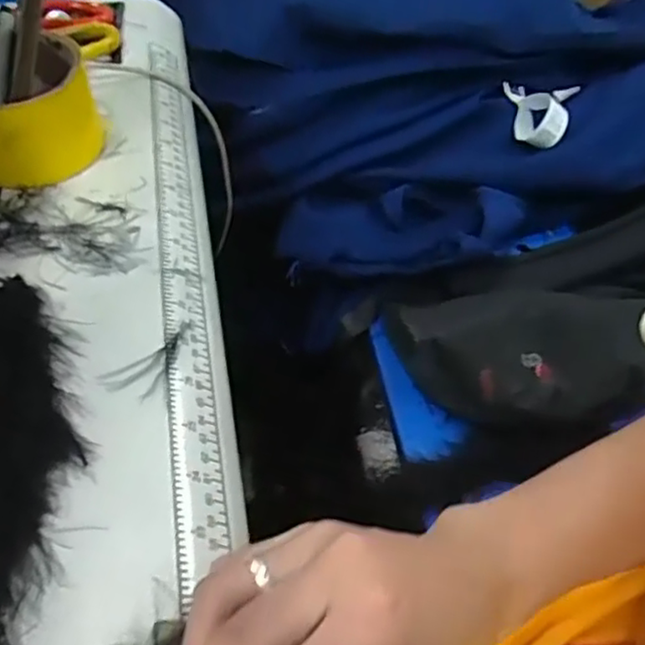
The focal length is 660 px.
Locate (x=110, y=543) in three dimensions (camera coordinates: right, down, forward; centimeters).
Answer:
(-8.1, 8.5, 25.0)

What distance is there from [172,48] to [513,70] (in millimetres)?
481

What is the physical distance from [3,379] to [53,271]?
81mm

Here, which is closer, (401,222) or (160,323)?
(160,323)

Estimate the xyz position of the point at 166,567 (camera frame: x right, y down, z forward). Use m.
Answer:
(-0.059, 0.093, 0.247)

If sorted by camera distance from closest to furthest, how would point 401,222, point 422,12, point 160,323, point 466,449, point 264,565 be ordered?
point 264,565, point 160,323, point 466,449, point 401,222, point 422,12

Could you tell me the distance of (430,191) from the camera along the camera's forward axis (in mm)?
784

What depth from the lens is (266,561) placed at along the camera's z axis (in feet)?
0.711

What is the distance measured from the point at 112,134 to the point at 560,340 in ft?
1.398

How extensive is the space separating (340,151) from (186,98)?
32.5cm

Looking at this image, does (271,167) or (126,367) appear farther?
(271,167)

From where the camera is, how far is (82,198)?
15.23 inches

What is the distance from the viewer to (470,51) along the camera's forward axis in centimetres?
83.6

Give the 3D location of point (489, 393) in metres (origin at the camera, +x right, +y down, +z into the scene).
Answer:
(0.147, 0.063, 0.591)

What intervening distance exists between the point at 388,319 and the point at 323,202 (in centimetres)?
17.5

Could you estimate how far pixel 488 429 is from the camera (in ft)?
2.040

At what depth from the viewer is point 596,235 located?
2.496 feet

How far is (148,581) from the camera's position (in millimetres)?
240

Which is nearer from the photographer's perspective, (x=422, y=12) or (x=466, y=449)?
(x=466, y=449)

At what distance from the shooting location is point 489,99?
2.733 feet

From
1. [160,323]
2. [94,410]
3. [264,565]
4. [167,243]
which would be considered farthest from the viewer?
[167,243]

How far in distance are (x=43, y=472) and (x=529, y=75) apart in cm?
78.3

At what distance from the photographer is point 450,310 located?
66.4 cm
